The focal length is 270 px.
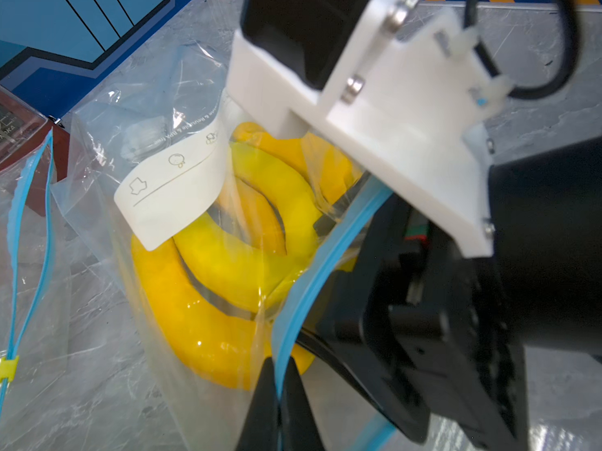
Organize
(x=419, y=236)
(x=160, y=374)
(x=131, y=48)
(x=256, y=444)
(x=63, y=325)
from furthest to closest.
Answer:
(x=131, y=48) > (x=63, y=325) > (x=160, y=374) > (x=419, y=236) > (x=256, y=444)

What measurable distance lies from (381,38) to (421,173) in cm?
3.3

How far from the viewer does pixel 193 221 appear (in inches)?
6.30

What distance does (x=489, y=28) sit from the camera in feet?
0.982

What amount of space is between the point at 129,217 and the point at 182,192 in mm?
33

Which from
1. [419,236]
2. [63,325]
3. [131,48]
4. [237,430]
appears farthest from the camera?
[131,48]

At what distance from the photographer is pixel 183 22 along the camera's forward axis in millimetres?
469

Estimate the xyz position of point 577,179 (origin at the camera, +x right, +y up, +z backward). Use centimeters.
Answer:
(6.8, 1.1, -7.3)

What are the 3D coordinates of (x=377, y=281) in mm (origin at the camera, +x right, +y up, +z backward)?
(22, -15, -82)

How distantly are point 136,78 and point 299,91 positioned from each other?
18.11 inches

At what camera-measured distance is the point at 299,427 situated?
6.6 cm

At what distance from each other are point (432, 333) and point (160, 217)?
0.486ft

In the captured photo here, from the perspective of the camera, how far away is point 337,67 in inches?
2.80

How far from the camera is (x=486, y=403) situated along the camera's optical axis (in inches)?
3.10

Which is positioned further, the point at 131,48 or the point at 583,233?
the point at 131,48

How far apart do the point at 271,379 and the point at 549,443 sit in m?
0.162

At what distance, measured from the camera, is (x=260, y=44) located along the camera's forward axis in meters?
0.078

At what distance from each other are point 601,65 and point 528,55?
5.2 cm

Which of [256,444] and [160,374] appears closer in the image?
[256,444]

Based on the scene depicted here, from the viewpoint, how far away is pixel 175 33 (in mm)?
455

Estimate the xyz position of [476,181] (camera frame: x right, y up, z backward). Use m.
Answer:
(0.050, 0.012, -0.082)

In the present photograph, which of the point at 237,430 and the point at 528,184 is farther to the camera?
the point at 237,430

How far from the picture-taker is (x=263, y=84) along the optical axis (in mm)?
82
